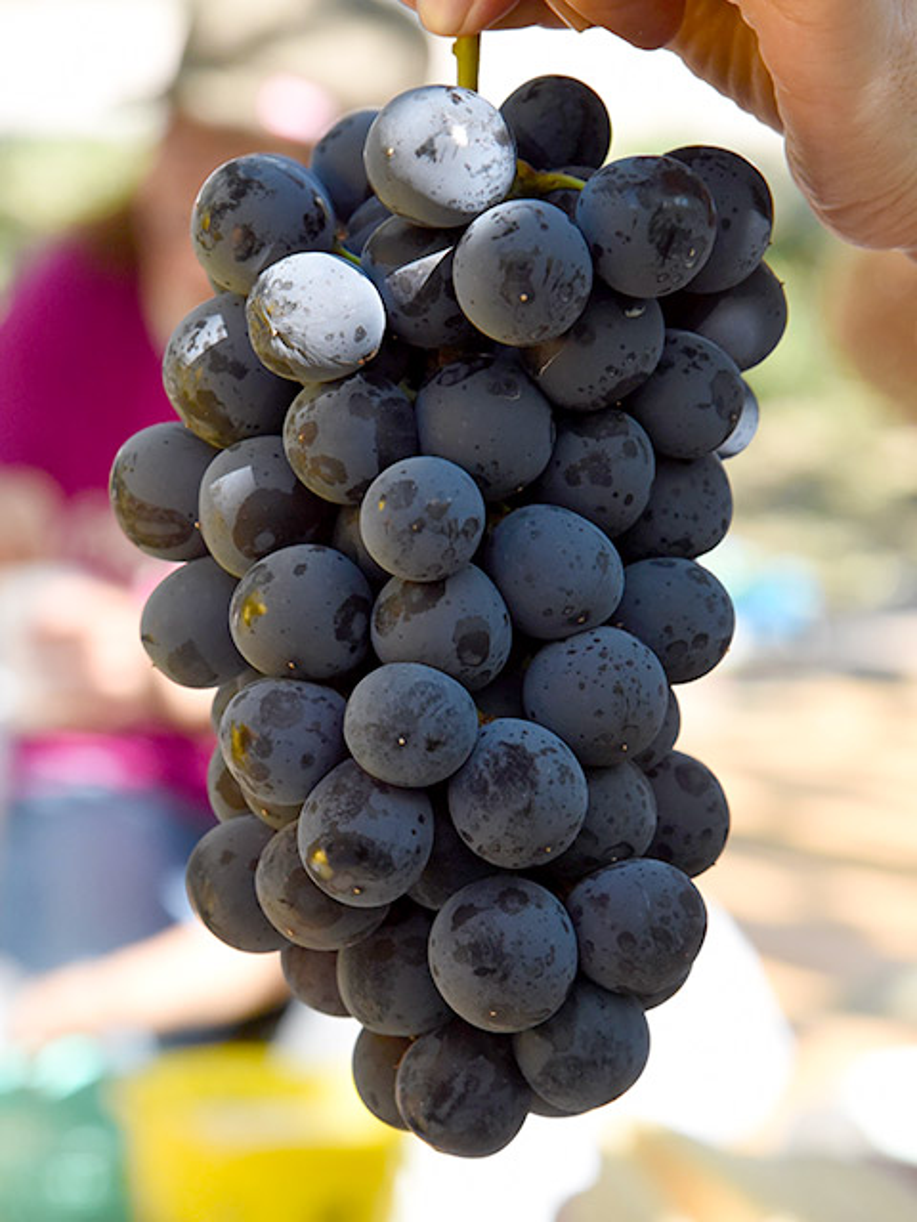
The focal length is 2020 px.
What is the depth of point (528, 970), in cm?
23.6
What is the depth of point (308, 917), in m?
0.245
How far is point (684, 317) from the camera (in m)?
0.263
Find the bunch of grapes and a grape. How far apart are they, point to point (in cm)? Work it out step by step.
Bunch of grapes: at (463, 581), depth ≈ 24.0 cm
Grape: at (503, 953), depth ≈ 23.5 cm
Difference in the image plane ≈ 4.4 cm
Depth difference = 24.0 - 23.5 = 0.5 cm
Total distance = √(difference in the image plane² + depth difference²) = √(4.4² + 0.5²) = 4.4 cm
